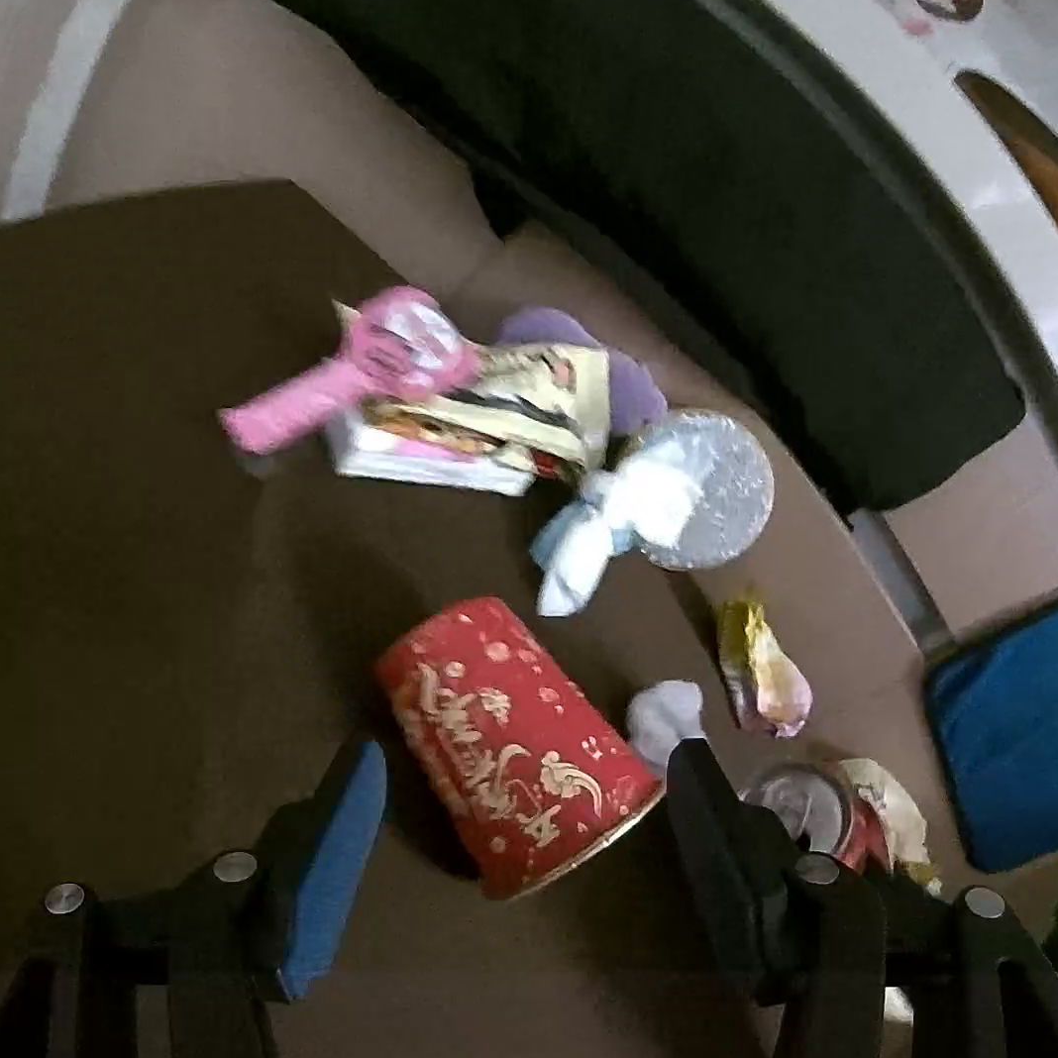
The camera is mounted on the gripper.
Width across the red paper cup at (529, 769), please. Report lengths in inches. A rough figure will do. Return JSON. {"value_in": 2}
